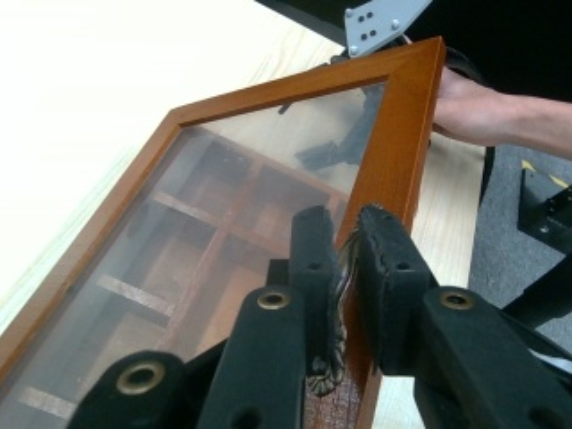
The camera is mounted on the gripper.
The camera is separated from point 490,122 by 32.7 cm.
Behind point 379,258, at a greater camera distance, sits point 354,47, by 20.5 cm.
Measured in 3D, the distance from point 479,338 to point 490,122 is 32.0 cm.
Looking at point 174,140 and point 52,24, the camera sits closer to point 174,140.
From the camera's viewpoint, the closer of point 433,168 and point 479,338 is point 479,338.
